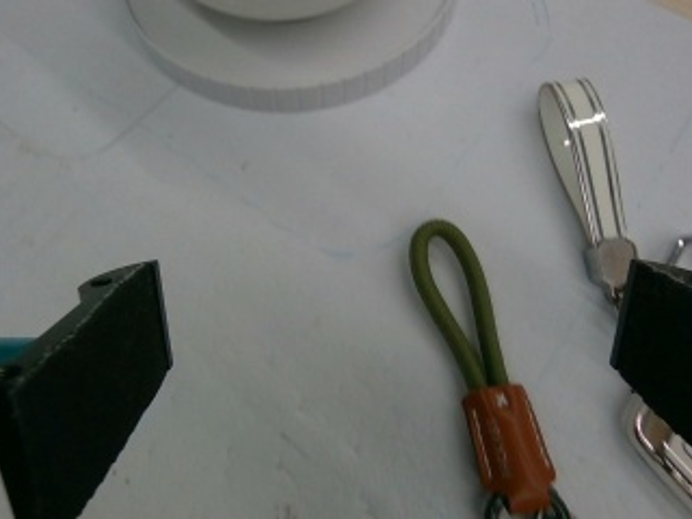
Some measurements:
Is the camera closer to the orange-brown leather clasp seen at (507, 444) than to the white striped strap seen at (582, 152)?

Yes

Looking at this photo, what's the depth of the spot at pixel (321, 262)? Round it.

7 inches

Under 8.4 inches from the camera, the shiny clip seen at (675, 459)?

Yes

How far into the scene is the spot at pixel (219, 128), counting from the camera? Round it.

8 inches

